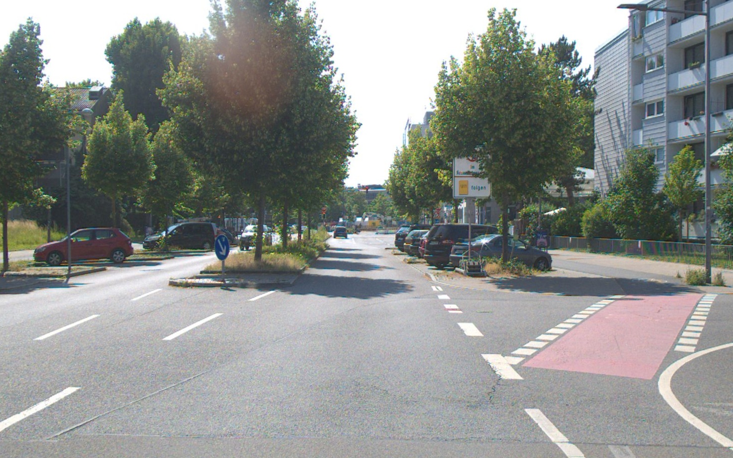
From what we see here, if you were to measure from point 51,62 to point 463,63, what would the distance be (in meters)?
13.2

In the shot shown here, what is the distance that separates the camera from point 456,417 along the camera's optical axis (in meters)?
6.61

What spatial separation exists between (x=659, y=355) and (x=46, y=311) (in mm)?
10180

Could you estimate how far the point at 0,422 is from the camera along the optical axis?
620 centimetres

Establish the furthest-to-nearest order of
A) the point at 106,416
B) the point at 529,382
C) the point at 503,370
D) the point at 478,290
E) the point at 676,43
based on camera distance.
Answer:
the point at 676,43 → the point at 478,290 → the point at 503,370 → the point at 529,382 → the point at 106,416

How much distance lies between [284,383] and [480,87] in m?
18.1

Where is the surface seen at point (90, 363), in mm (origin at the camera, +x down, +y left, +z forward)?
(1379, 2967, 8746)

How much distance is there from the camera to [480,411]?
6796 mm

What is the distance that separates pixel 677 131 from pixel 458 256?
2345 centimetres

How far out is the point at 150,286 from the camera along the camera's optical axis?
2012 cm

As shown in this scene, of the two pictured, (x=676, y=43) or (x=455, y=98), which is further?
(x=676, y=43)

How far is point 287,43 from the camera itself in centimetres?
2569

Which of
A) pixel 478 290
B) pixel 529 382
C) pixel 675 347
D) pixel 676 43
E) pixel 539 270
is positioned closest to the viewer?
pixel 529 382

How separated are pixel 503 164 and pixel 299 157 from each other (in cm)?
638

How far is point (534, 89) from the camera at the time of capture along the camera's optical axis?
24995 millimetres

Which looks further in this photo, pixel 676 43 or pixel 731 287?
pixel 676 43

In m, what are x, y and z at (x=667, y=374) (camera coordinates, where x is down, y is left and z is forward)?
(1.50, -3.26, 8.77)

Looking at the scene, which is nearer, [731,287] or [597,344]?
[597,344]

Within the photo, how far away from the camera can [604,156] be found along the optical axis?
6032 cm

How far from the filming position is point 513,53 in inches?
1010

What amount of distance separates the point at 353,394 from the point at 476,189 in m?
19.1

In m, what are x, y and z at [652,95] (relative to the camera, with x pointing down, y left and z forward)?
(-7.52, -16.96, 47.73)

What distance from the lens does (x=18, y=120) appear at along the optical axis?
2481cm
